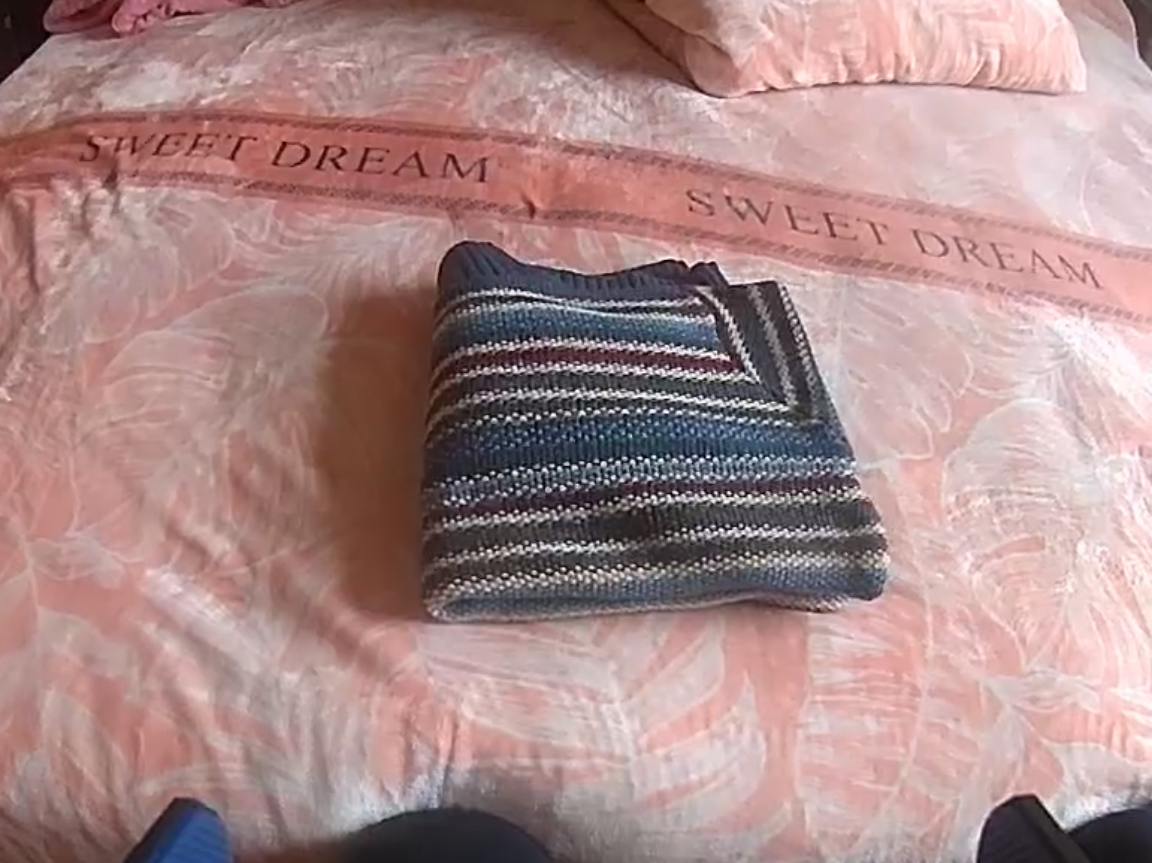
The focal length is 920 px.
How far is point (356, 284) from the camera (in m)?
0.654
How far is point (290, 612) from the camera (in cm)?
49.6
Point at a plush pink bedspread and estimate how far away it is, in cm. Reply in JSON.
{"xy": [76, 505], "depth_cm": 52.0}
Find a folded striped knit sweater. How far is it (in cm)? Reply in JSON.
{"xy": [646, 438], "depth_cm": 51.3}
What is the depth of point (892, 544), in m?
0.575
